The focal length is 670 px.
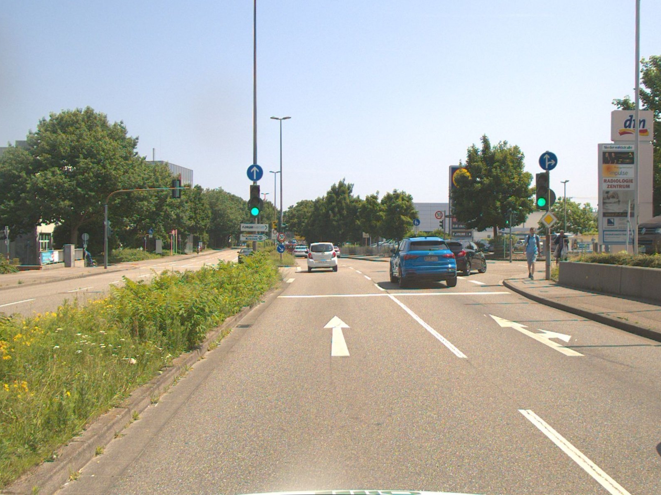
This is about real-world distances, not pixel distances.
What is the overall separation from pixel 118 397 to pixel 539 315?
9.88m

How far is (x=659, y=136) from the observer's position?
26.5m

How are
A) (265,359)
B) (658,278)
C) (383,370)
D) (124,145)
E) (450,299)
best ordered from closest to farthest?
(383,370) < (265,359) < (658,278) < (450,299) < (124,145)

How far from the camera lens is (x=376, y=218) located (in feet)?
261

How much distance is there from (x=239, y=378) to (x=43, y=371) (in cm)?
209

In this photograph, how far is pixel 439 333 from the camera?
1099cm

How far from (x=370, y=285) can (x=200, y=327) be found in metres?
14.4

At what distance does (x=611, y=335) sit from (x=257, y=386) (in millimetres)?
6546

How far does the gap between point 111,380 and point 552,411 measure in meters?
4.05

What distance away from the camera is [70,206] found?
66588 mm

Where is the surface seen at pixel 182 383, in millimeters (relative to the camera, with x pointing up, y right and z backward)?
(-1424, -1617, -7315)

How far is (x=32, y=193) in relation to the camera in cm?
6614

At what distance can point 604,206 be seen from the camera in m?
20.1

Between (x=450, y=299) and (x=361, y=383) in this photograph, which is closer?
(x=361, y=383)

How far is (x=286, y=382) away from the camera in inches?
291

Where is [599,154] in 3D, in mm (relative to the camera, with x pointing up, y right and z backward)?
(2659, 8087, -20021)

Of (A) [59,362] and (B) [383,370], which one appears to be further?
(B) [383,370]

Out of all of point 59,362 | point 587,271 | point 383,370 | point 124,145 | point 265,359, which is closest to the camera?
point 59,362

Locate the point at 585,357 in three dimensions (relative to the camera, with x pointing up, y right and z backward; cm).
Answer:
(-140, 340, -889)

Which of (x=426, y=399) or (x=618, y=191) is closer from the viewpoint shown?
(x=426, y=399)

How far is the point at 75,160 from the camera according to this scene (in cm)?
6745

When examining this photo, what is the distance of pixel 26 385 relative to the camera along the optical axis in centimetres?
520

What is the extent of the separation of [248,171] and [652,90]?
18097 millimetres
